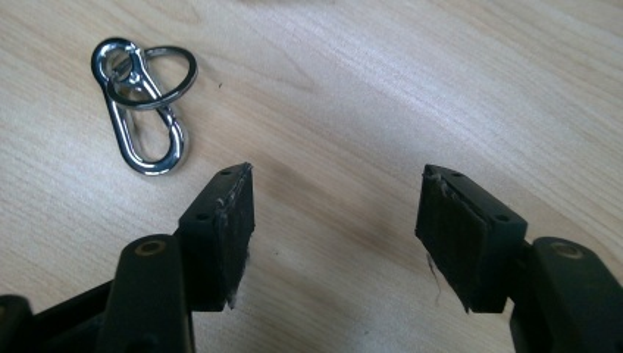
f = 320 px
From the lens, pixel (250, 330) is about 12 cm away.
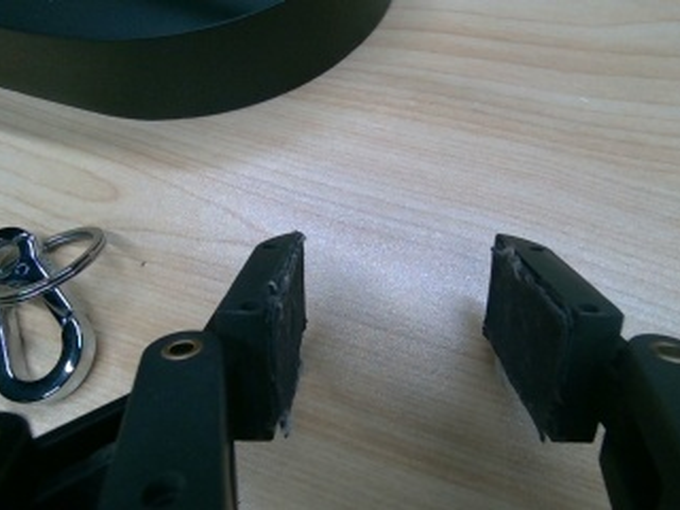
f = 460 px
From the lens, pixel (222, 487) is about 5 cm away.
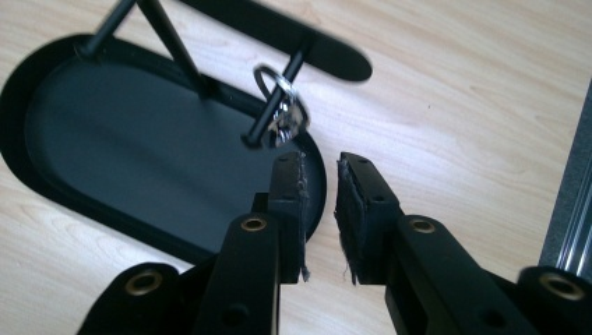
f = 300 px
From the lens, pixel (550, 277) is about 6 cm away.
